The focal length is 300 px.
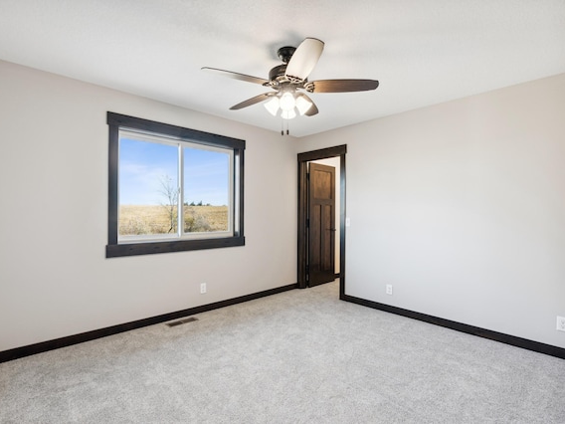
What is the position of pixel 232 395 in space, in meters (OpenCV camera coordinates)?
(-0.34, 1.25, 2.05)

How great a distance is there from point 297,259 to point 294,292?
1.80ft

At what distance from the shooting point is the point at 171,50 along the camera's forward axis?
2326mm

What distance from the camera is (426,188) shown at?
3.61m

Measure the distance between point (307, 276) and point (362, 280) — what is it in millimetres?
1141

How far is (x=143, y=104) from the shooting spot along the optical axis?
3267mm

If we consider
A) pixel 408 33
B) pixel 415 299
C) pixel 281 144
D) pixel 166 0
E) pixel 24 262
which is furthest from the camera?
pixel 281 144

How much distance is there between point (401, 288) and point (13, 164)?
13.7 ft

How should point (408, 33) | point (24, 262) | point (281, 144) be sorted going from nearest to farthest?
point (408, 33) → point (24, 262) → point (281, 144)

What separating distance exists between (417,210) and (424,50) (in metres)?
1.88

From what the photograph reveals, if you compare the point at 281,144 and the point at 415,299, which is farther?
the point at 281,144

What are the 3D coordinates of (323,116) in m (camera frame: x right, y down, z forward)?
(0.53, -1.22, 3.92)

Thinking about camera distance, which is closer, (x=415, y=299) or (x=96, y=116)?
(x=96, y=116)

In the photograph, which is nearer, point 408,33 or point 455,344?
point 408,33

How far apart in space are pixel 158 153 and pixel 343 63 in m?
2.28

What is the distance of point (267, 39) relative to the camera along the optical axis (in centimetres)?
216

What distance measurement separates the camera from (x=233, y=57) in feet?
7.93

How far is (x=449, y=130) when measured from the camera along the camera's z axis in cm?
342

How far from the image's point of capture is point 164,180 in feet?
11.8

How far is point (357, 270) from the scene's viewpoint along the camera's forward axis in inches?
168

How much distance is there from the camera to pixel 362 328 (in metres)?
3.30

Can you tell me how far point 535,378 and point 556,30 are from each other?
2.50m

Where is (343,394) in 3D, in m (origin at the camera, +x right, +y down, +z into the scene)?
(0.42, 1.25, 2.10)
